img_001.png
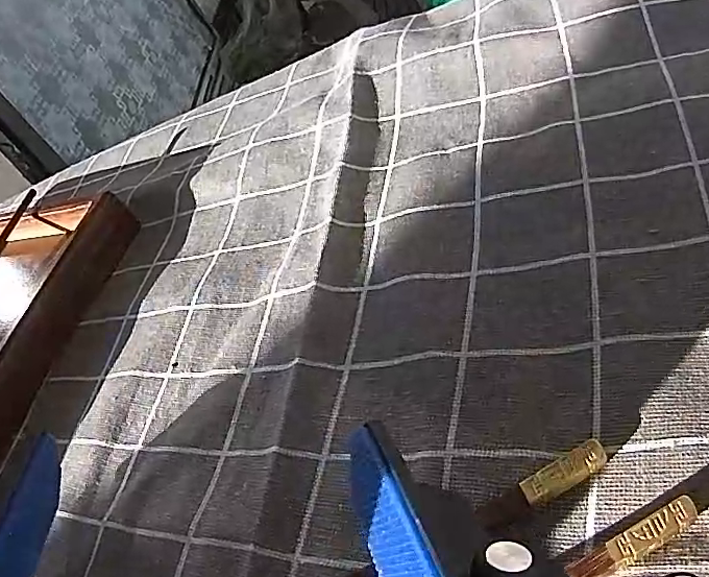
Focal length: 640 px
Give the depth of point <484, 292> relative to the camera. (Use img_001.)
about 7.9 inches

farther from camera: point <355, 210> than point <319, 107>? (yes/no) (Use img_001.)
no

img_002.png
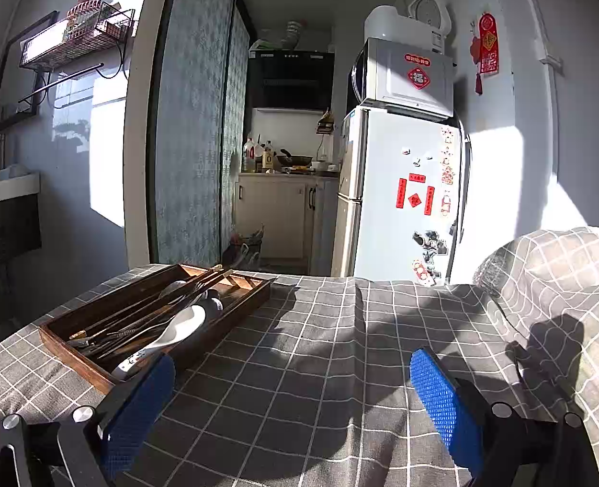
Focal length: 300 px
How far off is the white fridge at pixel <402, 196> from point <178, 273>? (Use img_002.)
about 28.7 inches

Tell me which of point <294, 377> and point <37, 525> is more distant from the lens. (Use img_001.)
point <294, 377>

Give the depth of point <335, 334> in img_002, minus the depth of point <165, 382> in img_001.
3.7 inches

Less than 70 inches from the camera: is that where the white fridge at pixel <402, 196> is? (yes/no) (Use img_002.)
yes

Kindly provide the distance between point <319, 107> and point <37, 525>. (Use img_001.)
about 9.7 inches

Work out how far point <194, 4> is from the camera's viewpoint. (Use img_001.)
about 65.0 inches

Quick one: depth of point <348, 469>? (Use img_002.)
about 6.0 inches

